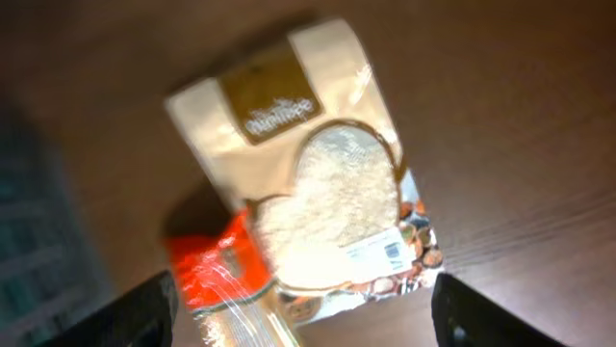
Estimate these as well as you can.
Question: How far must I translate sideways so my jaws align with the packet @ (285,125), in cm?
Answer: Just about 1.7 centimetres to the left.

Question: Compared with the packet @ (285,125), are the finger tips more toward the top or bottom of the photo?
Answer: The finger tips are closer to the bottom edge than the packet @ (285,125).

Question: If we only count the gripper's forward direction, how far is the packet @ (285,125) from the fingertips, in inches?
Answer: Something like 6.8 inches.

